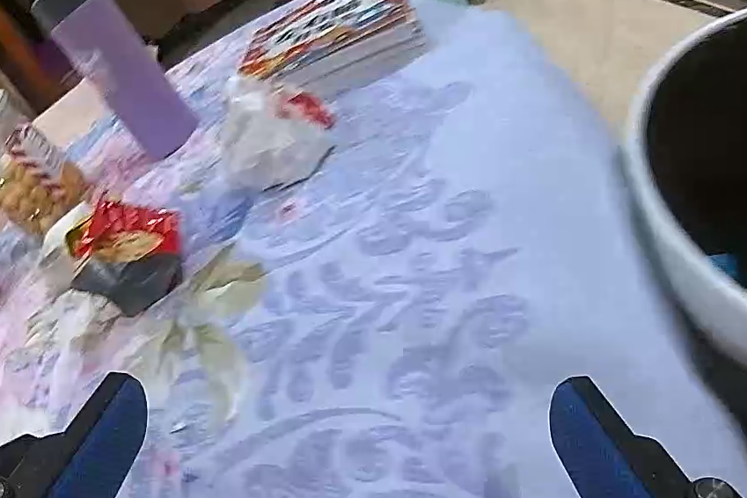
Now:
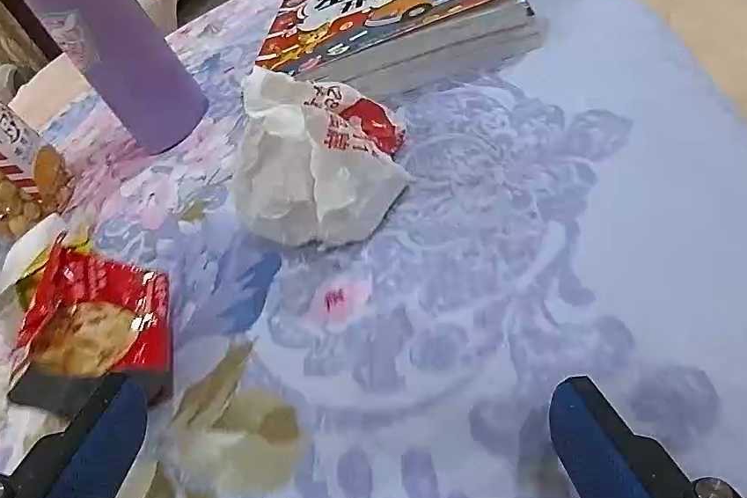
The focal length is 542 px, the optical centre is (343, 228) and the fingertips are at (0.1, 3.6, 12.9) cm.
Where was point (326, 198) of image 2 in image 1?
[280, 148]
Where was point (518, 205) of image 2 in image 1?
[399, 143]
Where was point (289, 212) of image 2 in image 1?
[258, 162]
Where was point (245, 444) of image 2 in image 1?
[231, 289]
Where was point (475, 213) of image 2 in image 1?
[373, 152]
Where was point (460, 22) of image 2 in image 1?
[370, 40]
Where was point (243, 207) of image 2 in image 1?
[228, 169]
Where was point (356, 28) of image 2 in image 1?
[302, 53]
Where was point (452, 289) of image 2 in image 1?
[356, 187]
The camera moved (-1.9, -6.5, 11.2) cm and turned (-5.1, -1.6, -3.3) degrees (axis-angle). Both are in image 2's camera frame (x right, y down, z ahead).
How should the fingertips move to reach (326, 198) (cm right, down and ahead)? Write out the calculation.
In image 1: (280, 148)
Lens distortion: small
With the camera's turn undone = (280, 148) rotated by (5.1, 1.6, 3.3) degrees = (300, 95)
Disparity in y = 95 - 198 = -103 px
Pixels from centre = 95 - 228 = -133 px
Depth = (focal length × move down - pixels from centre × move ahead) / disparity = (542 × (-6.5) - (-133) × 11.2) / (-103) = (-3523 - (-1489.6)) / (-103) = -2033.4 / (-103) = 19.7 cm
Right of the camera = (x - centre x) × depth / focal length = (326 - 343) × 19.7 / 542 = -0.6 cm
Down from the camera = (y - centre y) × depth / focal length = (198 - 228) × 19.7 / 542 = -1.1 cm
Offset = (right, down, depth) - fingertips = (-0.6, -1.1, 19.7) - (0.1, 3.6, 12.9) = (-0.7, -4.7, 6.8) cm
Between the fingers? no
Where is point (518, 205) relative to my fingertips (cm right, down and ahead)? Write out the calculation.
In image 1: (399, 143)
Lens distortion: small
With the camera's turn undone = (399, 143) rotated by (5.1, 1.6, 3.3) degrees = (422, 96)
Disparity in y = 96 - 205 = -109 px
Pixels from centre = 96 - 228 = -132 px
Depth = (focal length × move down - pixels from centre × move ahead) / disparity = (542 × (-6.5) - (-132) × 11.2) / (-109) = (-3523 - (-1478.4)) / (-109) = -2044.6 / (-109) = 18.8 cm
Right of the camera ≈ 6.3 cm
Down from the camera ≈ -0.8 cm
Offset = (right, down, depth) - fingertips = (6.3, -0.8, 18.8) - (0.1, 3.6, 12.9) = (6.2, -4.4, 5.9) cm
Between the fingers? no
